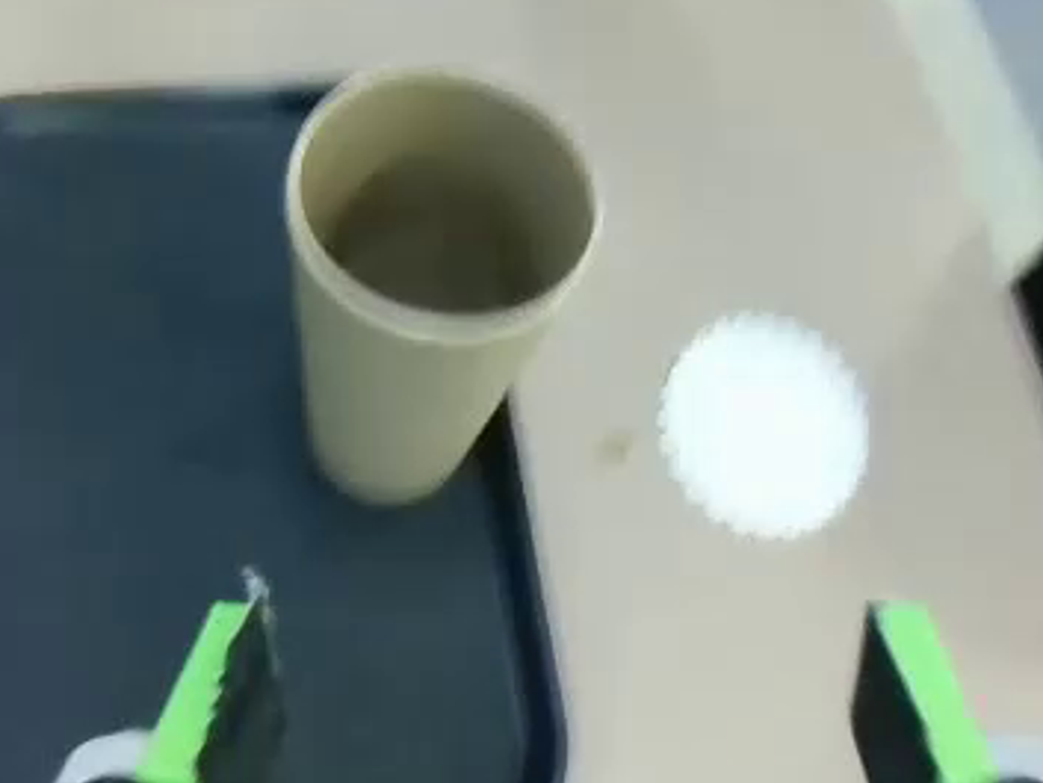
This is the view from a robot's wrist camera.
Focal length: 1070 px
[request] The vacant coaster at <763, 409> gets reached by a sideways scan starting at the image centre if the scan goes which way, right or left?
[reply] right
[request] A card covers exactly one half of the image, right or left. Which half must it be if the part of the black rounded-square tray at <81, 447> is hidden?
[reply] left
[request] Which direction, left or right, would you tug the vacant coaster at <763, 409> to get it farther from the middle of the image?
[reply] right
